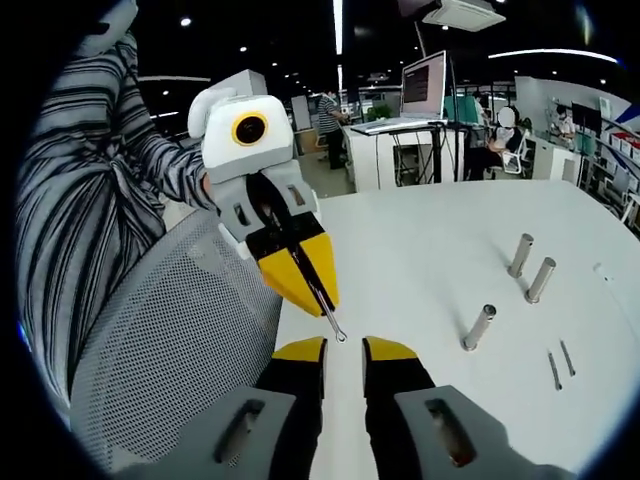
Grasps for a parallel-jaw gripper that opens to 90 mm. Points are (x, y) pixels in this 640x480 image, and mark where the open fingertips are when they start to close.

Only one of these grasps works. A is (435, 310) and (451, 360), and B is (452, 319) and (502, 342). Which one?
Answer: B

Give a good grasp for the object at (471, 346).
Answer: [[465, 320], [493, 337]]

